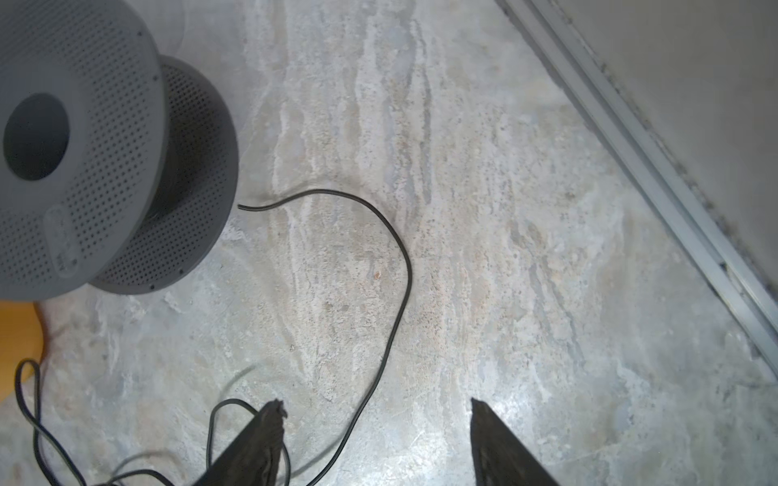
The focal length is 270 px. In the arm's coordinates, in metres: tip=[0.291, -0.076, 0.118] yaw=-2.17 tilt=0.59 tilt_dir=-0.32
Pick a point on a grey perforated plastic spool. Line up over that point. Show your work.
Grey perforated plastic spool: pixel (174, 240)
Spot straight below the gripper: (399, 350)
Offset right in the picture ≈ -0.190 m
Offset up in the picture ≈ 0.082 m
Picture right, in the arm's axes = (cos(yaw), sin(yaw)) = (cos(-2.17), sin(-2.17)) = (-0.564, -0.826)
Picture up, in the arm's axes = (-sin(yaw), cos(yaw)) = (0.826, -0.564)
Move = offset right × picture right + offset up × picture up = -0.190 × (-0.564, -0.826) + 0.082 × (0.826, -0.564) = (0.175, 0.111) m
Target = tip + move = (0.291, -0.076) + (0.175, 0.111) = (0.466, 0.035) m
Distance to move = √(0.175² + 0.111²) = 0.207 m
Lined up already (within 0.02 m)? 0.207 ≥ 0.02, so no
